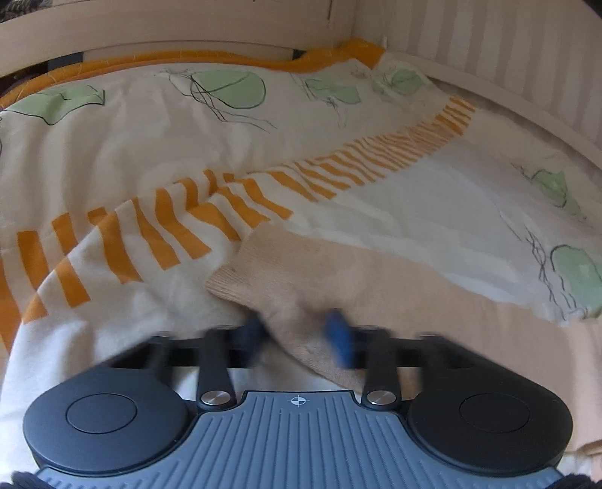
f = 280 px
Where along the depth axis is the spot at pixel column 528, row 265, counting from the camera? 8.9 in
What's the camera's distance to the spot at pixel column 211, row 162? 9.6 in
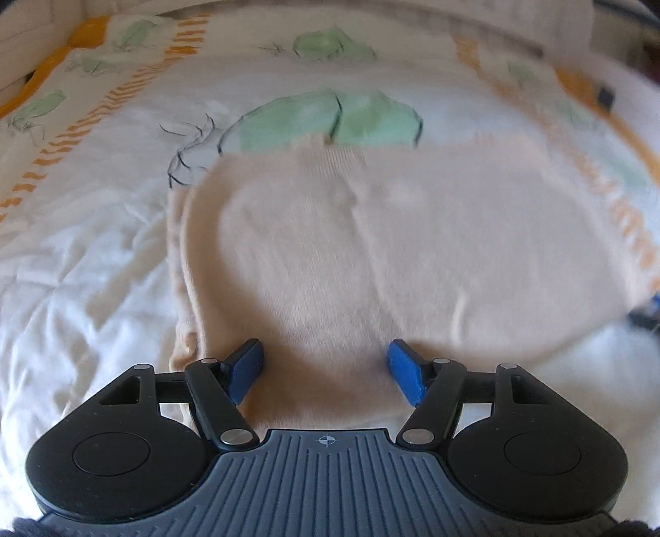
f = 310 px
Where along the depth axis is the spot at pixel column 475, row 304, counting from the camera? 6.2 in
What's the camera's distance to the spot at pixel column 227, row 35? 23.7 in
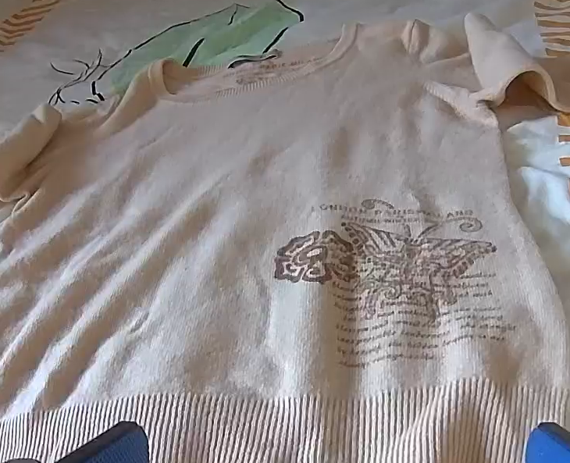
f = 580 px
Where along the depth axis is the spot at pixel column 215, row 340, counting from the camera? 10.8 in
What's the camera's distance to the spot at pixel column 373, row 9? 24.0 in
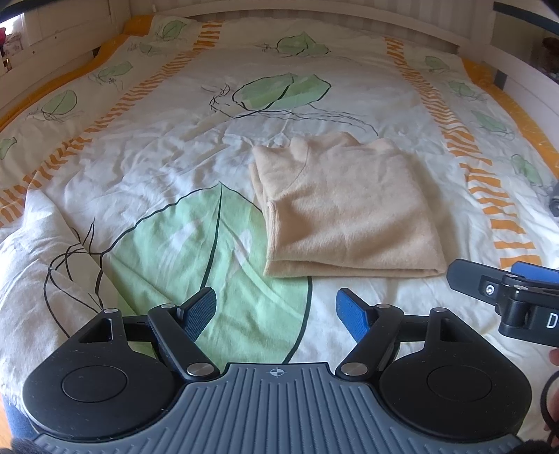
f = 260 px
Where along the depth axis is the spot at pixel column 314, row 310, counting from the camera? 8.4 in
What's the camera's distance to the spot at pixel column 182, row 206? 11.6 in
